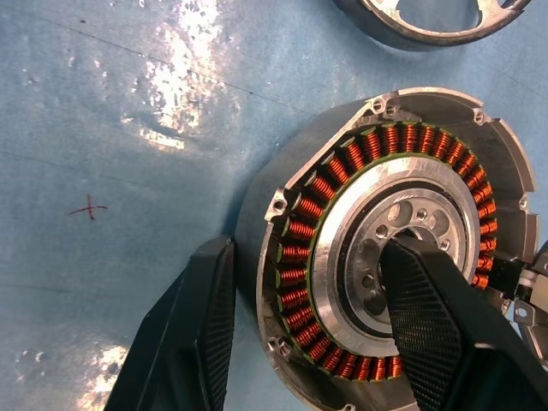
From the viewpoint of this photo, the point at (330,259) is 9.4 centimeters away.
Straight-line distance, the point at (110,150) to the metal hub at (385,241): 8.3 centimeters.
The estimated distance from the point at (229,20) to the point at (546,300) is 12.9 centimeters.
